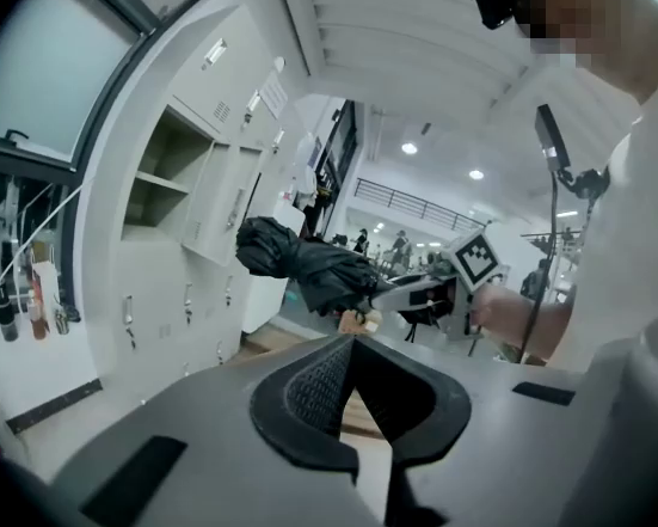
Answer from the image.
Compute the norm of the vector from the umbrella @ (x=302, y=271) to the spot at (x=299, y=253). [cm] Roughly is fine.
3 cm
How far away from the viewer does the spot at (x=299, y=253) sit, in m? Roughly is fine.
0.26 m
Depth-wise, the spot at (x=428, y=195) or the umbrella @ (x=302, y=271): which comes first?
the umbrella @ (x=302, y=271)
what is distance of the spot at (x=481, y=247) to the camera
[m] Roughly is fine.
0.19 m
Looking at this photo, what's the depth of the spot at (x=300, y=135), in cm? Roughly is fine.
106 cm
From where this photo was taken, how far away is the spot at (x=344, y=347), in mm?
98 mm
